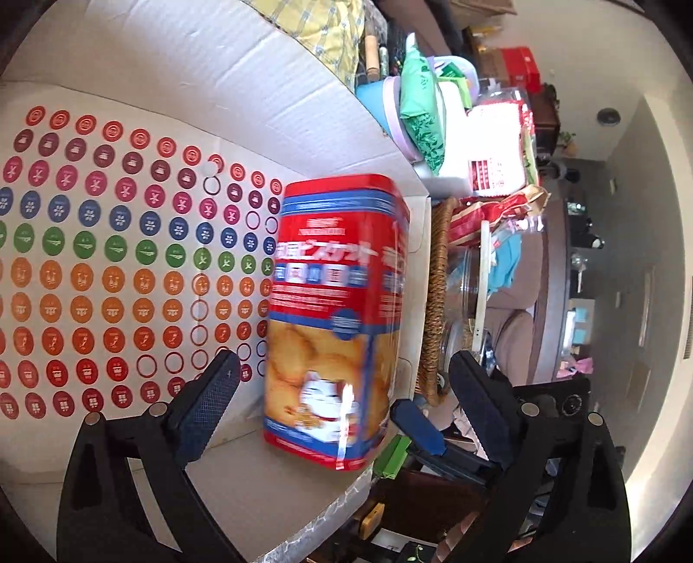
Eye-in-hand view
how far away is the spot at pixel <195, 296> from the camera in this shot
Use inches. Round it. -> 5 in
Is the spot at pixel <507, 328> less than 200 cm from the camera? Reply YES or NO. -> YES
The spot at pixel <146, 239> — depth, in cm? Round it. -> 10 cm
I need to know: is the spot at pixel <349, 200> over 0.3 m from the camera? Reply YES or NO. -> NO
